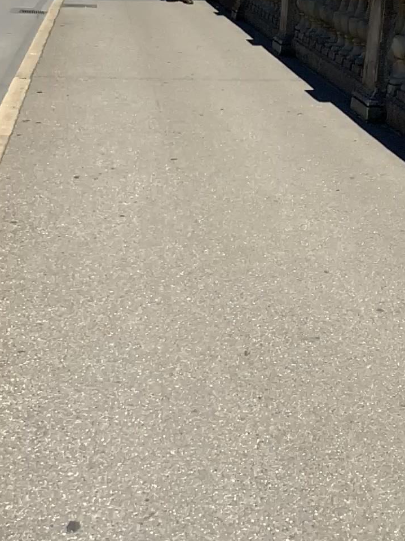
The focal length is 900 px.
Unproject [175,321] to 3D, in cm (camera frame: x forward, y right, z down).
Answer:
(321, -10, 18)

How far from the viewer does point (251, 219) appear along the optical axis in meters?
4.20

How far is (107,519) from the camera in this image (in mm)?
2165

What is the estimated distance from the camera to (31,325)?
3131mm

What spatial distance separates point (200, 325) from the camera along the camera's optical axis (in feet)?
10.4

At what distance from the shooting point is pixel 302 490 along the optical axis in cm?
231

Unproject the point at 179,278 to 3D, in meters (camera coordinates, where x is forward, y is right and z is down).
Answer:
(3.56, -0.09, 0.03)

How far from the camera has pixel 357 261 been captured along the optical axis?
3.78 m

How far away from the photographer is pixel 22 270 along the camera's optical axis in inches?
141

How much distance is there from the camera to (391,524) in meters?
2.18

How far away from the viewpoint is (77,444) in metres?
2.46
